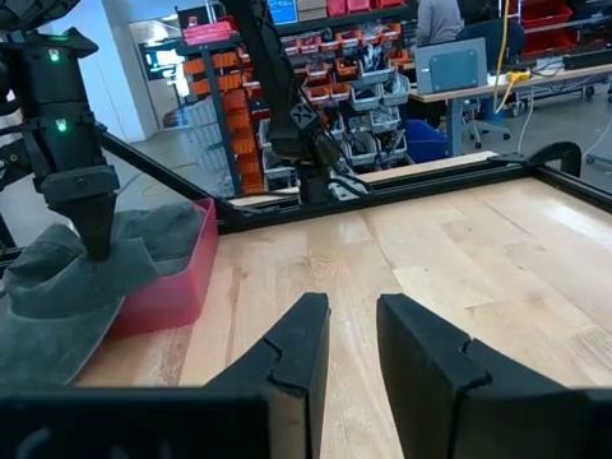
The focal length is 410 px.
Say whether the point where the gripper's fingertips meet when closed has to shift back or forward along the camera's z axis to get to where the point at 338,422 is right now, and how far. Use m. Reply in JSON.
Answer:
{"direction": "forward", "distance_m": 0.198}

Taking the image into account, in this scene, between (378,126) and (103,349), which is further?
(378,126)

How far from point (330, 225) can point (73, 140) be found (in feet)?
1.252

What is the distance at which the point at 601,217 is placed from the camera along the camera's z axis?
521 mm

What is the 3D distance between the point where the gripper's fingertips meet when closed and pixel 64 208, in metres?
0.335

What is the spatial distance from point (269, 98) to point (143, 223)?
0.253 m

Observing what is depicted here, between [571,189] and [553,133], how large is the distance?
129.33 inches

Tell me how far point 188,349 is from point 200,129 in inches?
97.19

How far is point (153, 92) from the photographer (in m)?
4.624

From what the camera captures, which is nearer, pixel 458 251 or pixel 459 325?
pixel 459 325

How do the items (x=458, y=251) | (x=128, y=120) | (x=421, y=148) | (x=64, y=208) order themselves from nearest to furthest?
1. (x=64, y=208)
2. (x=458, y=251)
3. (x=421, y=148)
4. (x=128, y=120)

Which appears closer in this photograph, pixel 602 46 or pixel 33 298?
pixel 33 298

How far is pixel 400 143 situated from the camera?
226.6cm

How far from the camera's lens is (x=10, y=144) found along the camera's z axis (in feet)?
1.192

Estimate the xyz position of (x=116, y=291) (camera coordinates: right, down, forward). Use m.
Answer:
(-0.189, 0.062, 0.411)

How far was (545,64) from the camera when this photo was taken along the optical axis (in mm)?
2289

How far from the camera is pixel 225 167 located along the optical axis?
9.141ft

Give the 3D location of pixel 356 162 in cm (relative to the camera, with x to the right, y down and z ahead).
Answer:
(27.7, -36.7, 226.4)

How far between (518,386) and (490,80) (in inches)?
96.73

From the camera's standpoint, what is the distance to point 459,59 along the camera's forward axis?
82.22 inches

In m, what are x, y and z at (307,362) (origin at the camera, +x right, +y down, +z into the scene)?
(0.000, 0.021, 0.066)

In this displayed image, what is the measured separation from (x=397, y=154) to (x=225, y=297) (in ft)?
6.353

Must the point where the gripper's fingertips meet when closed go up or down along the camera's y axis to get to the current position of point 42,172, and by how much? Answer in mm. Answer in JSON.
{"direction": "up", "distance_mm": 69}

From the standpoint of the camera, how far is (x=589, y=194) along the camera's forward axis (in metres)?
0.565

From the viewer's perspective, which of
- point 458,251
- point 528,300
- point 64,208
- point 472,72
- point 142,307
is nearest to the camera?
point 64,208

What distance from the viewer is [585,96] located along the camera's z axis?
4419 millimetres

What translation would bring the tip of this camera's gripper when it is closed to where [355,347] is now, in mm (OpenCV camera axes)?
(34, 90, 272)
